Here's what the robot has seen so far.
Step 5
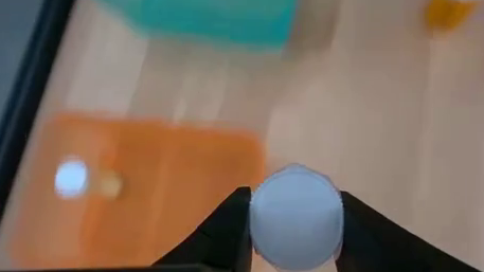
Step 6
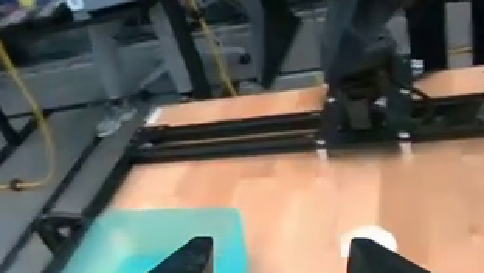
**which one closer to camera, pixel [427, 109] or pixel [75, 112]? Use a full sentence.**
Checking pixel [427, 109] against pixel [75, 112], the one with less depth is pixel [427, 109].

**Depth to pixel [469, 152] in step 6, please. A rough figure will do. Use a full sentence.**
The range from the camera to pixel [469, 152] in step 6 is 613 mm.

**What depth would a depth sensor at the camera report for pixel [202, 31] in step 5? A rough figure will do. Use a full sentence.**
Relative to the camera, pixel [202, 31] in step 5 sits at a depth of 334 mm.

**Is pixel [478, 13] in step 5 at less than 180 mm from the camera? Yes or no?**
No.

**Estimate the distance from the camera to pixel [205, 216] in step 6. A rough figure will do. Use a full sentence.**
Pixel [205, 216] in step 6 has a depth from the camera of 545 mm.

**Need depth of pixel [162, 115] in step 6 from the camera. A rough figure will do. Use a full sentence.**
The camera sees pixel [162, 115] in step 6 at a depth of 915 mm.

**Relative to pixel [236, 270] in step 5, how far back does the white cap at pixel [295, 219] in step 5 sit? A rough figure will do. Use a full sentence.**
The front-to-back separation from pixel [236, 270] in step 5 back to the white cap at pixel [295, 219] in step 5 is 22 mm.

